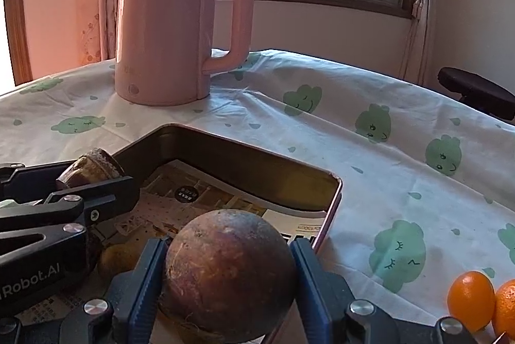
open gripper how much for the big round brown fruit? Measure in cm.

That'd be about 4.3 centimetres.

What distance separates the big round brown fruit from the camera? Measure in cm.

8.9 centimetres or so.

